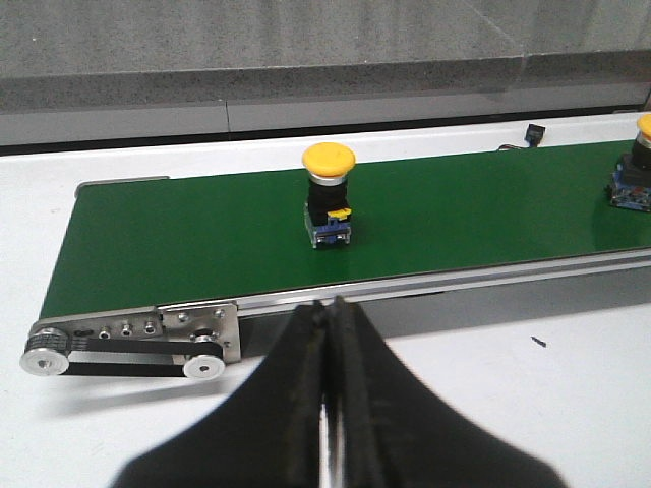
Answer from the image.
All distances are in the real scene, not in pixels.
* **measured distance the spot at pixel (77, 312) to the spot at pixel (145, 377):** 3.0 in
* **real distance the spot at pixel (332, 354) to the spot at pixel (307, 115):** 21.8 in
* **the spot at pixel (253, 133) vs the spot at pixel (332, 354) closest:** the spot at pixel (332, 354)
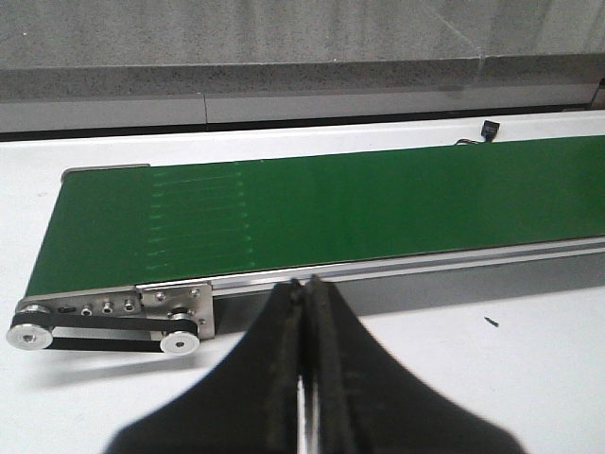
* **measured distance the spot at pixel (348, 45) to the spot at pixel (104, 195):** 15.3 in
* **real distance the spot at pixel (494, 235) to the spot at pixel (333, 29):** 16.7 in
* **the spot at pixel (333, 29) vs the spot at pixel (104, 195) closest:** the spot at pixel (104, 195)
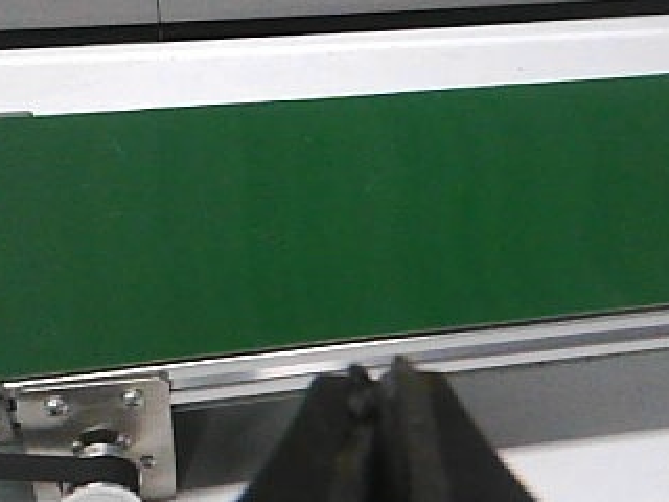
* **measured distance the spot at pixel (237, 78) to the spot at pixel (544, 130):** 8.6 in
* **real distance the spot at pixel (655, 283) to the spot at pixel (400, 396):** 11.7 in
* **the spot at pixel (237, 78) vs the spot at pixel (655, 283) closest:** the spot at pixel (655, 283)
